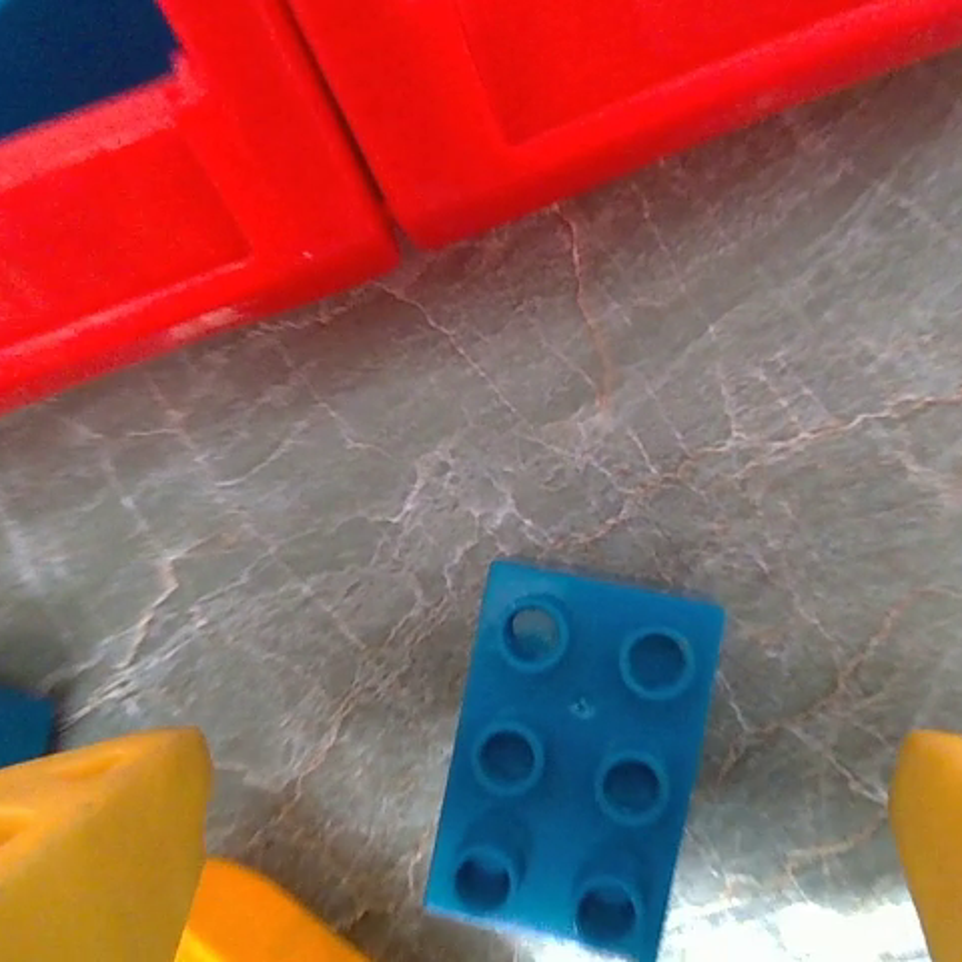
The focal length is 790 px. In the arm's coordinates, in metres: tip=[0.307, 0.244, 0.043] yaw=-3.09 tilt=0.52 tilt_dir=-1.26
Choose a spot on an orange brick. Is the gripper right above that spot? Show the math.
Orange brick: at (263, 922)
Spot straight below the gripper: (563, 749)
Error right in the image ≈ -0.044 m
Error up in the image ≈ -0.029 m
Image right, in the arm's axes = (cos(yaw), sin(yaw)) = (cos(-3.09), sin(-3.09)) = (-0.999, -0.052)
Image up, in the arm's axes = (-sin(yaw), cos(yaw)) = (0.052, -0.999)
Move = error right × image right + error up × image up = -0.044 × (-0.999, -0.052) + (-0.029) × (0.052, -0.999) = (0.042, 0.031) m
Target = tip + move = (0.307, 0.244) + (0.042, 0.031) = (0.349, 0.275) m
Length of the move = √(0.042² + 0.031²) = 0.052 m
Lined up (within 0.02 m)? 0.052 ≥ 0.02, so no
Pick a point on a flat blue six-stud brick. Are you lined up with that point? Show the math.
Flat blue six-stud brick: at (578, 782)
Spot straight below the gripper: (563, 749)
Error right in the image ≈ 0.002 m
Error up in the image ≈ -0.005 m
Image right, in the arm's axes = (cos(yaw), sin(yaw)) = (cos(-3.09), sin(-3.09)) = (-0.999, -0.052)
Image up, in the arm's axes = (-sin(yaw), cos(yaw)) = (0.052, -0.999)
Move = error right × image right + error up × image up = 0.002 × (-0.999, -0.052) + (-0.005) × (0.052, -0.999) = (-0.002, 0.005) m
Target = tip + move = (0.307, 0.244) + (-0.002, 0.005) = (0.305, 0.249) m
Length of the move = √((-0.002)² + 0.005²) = 0.005 m
Lined up (within 0.02 m)? 0.005 < 0.02, so yes
